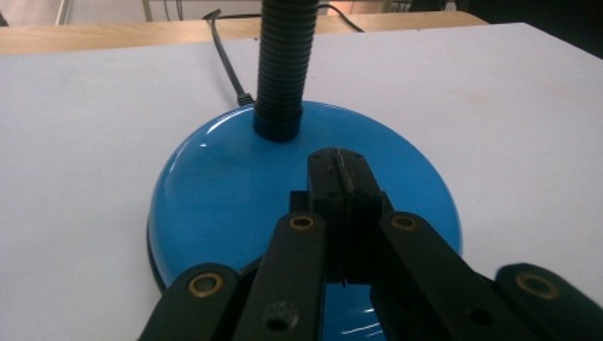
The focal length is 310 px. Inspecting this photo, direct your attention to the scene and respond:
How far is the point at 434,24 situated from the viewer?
434 mm

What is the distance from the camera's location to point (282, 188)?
13.3cm

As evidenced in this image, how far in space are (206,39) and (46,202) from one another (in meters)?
0.239

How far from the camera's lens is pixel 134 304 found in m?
0.117

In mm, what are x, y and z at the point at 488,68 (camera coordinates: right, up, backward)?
(191, 105, -314)

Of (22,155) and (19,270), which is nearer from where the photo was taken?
(19,270)

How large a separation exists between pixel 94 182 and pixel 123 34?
8.84 inches

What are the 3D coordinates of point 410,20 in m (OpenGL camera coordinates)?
(0.153, 0.212, -0.432)

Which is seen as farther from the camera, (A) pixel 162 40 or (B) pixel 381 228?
(A) pixel 162 40

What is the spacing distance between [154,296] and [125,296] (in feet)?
0.034

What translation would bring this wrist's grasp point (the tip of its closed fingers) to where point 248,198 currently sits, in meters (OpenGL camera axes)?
(-0.032, -0.009, -0.016)

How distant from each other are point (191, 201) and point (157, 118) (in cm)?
9.7

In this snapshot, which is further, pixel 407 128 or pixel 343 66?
pixel 343 66

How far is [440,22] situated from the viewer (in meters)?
0.448

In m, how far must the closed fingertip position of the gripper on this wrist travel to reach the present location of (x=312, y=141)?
0.049

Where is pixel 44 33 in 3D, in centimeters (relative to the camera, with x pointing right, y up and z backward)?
(-24.9, 13.3, -29.7)

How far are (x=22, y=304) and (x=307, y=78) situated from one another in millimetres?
217

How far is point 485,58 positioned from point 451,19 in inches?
7.00

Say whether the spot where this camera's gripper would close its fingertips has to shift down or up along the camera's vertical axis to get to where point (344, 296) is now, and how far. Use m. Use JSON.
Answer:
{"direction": "down", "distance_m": 0.037}

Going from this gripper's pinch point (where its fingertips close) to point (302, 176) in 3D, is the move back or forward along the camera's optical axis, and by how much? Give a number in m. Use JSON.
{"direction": "forward", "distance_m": 0.028}

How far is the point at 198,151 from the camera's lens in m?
0.144

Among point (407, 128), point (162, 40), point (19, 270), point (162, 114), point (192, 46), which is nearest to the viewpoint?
point (19, 270)

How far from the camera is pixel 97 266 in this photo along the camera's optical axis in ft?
0.411

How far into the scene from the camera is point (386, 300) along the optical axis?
71 mm

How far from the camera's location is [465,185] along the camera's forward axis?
0.187m

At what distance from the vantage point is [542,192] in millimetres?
191

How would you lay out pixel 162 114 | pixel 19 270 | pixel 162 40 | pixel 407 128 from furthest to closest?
pixel 162 40 → pixel 407 128 → pixel 162 114 → pixel 19 270
